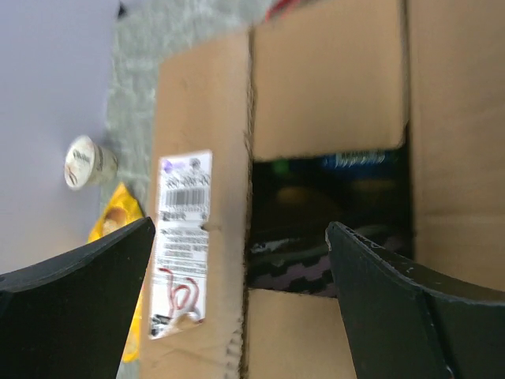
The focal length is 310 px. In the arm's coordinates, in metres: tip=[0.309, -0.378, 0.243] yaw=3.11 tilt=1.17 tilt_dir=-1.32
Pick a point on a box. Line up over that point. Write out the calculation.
Box: pixel (308, 83)
Spot straight below the gripper: (273, 233)
Gap right in the picture: about 0.026 m
Gap up in the picture: about 0.081 m
Picture right, in the arm's axes = (cos(yaw), sin(yaw)) = (cos(3.11), sin(3.11)) = (-1.000, 0.032)
Picture up, in the arm's axes = (-sin(yaw), cos(yaw)) = (-0.032, -1.000)
Move = gap right * picture right + gap up * picture up = 0.026 * (-1.000, 0.032) + 0.081 * (-0.032, -1.000) = (-0.029, -0.080) m
New position = tip + move = (0.309, -0.378) + (-0.029, -0.080) = (0.280, -0.458) m
Length of the move = sqrt((-0.029)^2 + (-0.080)^2) = 0.085 m
Lined up to begin with (within 0.02 m)? 0.085 >= 0.02, so no
